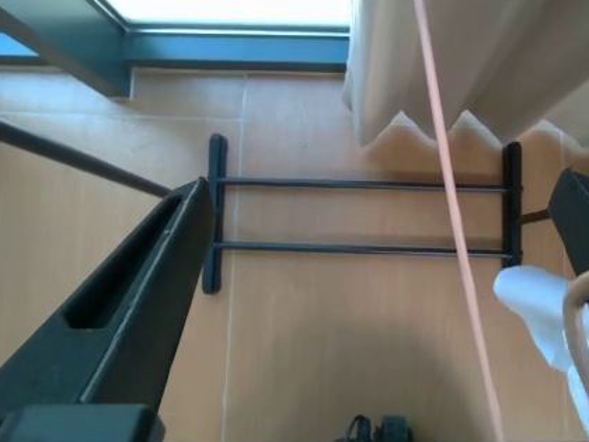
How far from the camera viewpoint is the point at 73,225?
4.270 ft

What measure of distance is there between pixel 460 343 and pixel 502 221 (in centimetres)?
33.0

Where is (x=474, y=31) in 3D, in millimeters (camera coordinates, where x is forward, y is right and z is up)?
(630, 265, 280)

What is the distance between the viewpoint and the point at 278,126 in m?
1.254

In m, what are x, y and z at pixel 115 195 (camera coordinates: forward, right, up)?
(1.297, -0.480, 0.071)

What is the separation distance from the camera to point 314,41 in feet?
3.968

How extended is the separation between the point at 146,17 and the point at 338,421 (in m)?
1.161

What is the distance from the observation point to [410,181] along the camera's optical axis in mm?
1181

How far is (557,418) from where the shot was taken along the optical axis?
3.405 ft

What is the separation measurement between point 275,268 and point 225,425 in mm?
401

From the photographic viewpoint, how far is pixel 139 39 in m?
1.280

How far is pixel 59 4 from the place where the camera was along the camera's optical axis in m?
0.994

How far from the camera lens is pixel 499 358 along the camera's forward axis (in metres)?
1.077

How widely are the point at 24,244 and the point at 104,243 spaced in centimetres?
22.1

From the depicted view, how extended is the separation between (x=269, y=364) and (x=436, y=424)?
1.436 feet

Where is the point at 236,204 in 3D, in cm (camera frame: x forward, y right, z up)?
(123.1, -15.0, 4.7)

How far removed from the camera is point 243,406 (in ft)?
3.767

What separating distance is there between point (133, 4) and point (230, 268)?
28.20 inches
